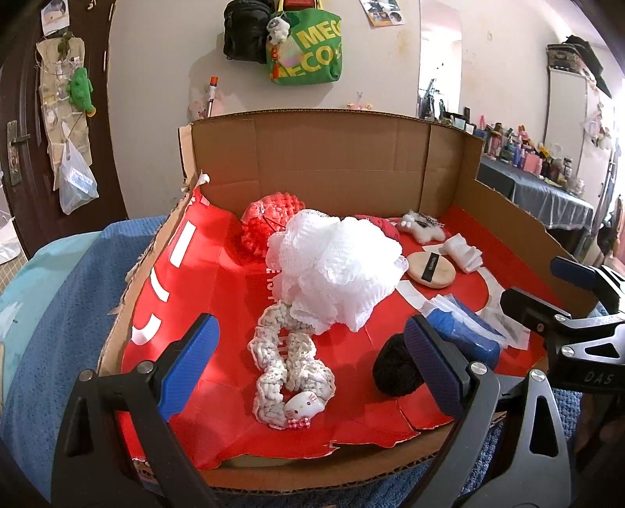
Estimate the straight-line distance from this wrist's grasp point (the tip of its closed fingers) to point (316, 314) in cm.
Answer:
1.2

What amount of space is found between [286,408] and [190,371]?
5.8 cm

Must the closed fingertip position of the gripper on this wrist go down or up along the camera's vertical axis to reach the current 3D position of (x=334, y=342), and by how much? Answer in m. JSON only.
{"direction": "down", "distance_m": 0.029}

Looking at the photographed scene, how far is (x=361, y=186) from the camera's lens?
0.925 ft

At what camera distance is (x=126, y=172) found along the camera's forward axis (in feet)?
3.55

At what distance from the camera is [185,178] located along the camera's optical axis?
20.7cm

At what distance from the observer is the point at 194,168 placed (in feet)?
0.75

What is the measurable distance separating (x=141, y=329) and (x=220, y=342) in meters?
0.06

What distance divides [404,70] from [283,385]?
4.572 feet

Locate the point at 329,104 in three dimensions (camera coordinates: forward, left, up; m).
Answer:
(1.031, -0.092, 0.712)

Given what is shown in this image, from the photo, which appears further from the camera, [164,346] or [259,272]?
[259,272]

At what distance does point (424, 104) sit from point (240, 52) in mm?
976

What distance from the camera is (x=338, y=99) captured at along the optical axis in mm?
1019

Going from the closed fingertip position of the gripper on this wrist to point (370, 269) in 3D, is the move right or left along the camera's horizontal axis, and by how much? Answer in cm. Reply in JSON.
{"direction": "right", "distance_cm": 3.5}

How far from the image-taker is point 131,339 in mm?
93

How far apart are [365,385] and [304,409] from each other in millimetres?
45

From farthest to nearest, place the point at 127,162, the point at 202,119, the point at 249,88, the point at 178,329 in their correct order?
1. the point at 127,162
2. the point at 249,88
3. the point at 202,119
4. the point at 178,329

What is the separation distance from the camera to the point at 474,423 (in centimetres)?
4.0

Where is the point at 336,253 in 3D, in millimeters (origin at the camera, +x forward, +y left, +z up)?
(137, -15, -2)

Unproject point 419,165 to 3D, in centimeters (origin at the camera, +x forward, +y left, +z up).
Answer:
(27.7, -14.1, 10.8)

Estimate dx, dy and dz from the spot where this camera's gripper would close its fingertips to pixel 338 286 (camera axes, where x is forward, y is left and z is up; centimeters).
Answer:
(0.1, -1.6, 1.4)

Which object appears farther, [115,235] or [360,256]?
[115,235]

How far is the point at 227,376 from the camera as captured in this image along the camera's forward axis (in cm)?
12.7

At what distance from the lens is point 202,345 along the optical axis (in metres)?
0.09

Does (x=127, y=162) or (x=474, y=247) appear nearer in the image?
(x=474, y=247)

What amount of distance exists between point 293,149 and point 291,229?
13.0cm

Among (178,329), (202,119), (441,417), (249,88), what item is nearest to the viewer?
(441,417)
